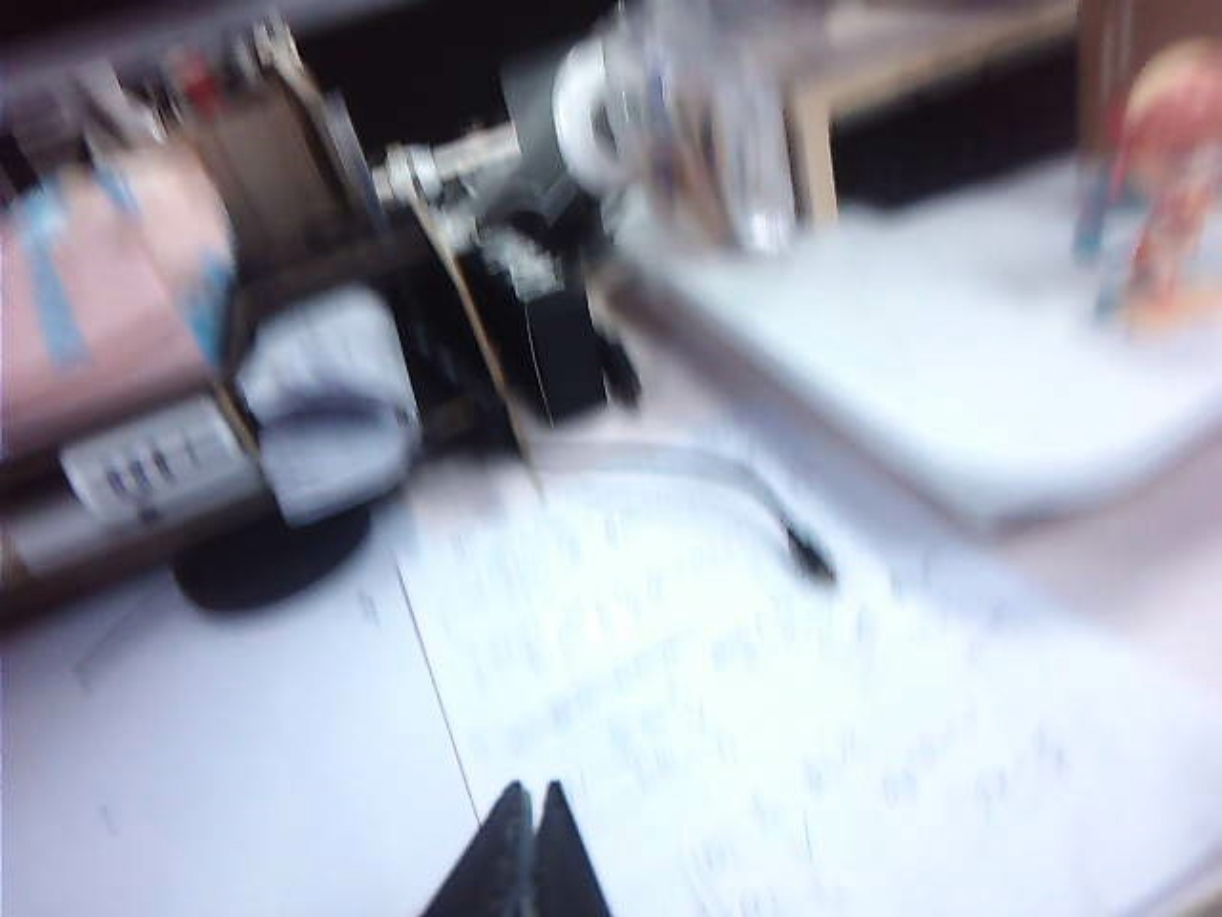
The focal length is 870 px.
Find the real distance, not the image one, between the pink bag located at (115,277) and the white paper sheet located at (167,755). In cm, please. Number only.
21.1
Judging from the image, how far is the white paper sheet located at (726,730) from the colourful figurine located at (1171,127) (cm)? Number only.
27.1
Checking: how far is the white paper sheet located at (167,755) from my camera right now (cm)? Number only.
36.6
